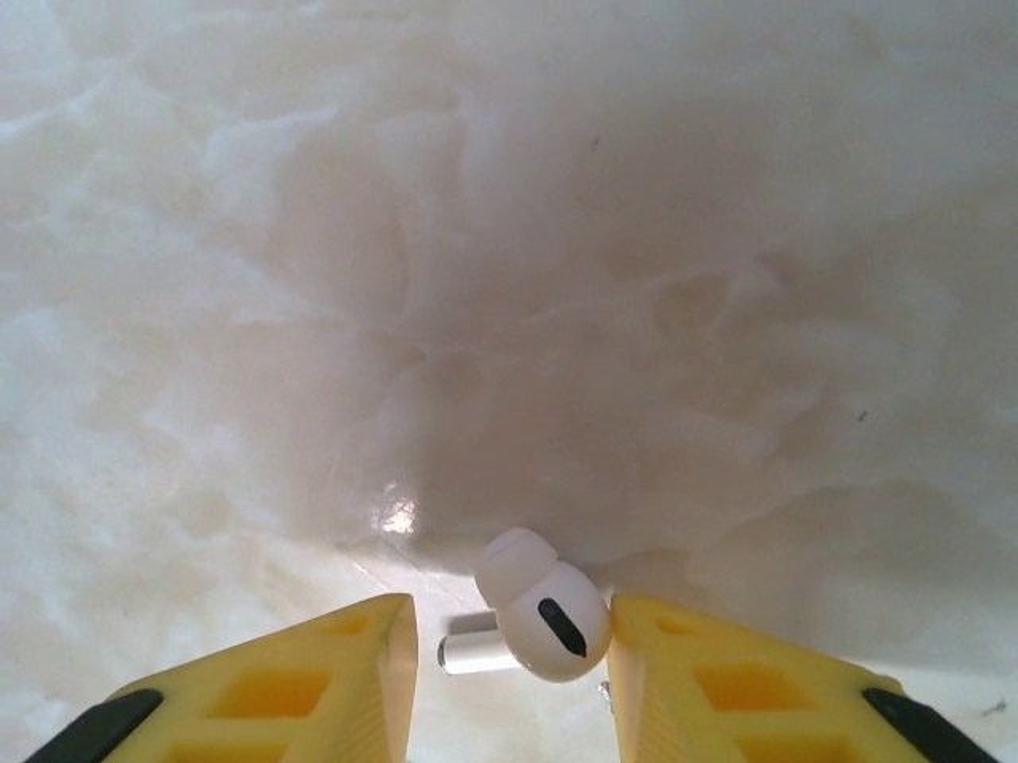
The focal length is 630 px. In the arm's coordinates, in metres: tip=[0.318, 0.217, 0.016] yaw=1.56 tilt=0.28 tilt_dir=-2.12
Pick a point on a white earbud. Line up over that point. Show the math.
White earbud: pixel (541, 623)
Where the gripper would land: (513, 624)
Error right in the image ≈ 0.005 m
Error up in the image ≈ 0.005 m
Image right, in the arm's axes = (cos(yaw), sin(yaw)) = (cos(1.56), sin(1.56)) = (0.011, 1.000)
Image up, in the arm's axes = (-sin(yaw), cos(yaw)) = (-1.000, 0.011)
Move = error right × image right + error up × image up = 0.005 × (0.011, 1.000) + 0.005 × (-1.000, 0.011) = (-0.005, 0.005) m
Goal = tip + move = (0.318, 0.217) + (-0.005, 0.005) = (0.313, 0.222) m
Distance to move = √((-0.005)² + 0.005²) = 0.007 m
Already lined up (within 0.02 m)? 0.007 < 0.02, so yes
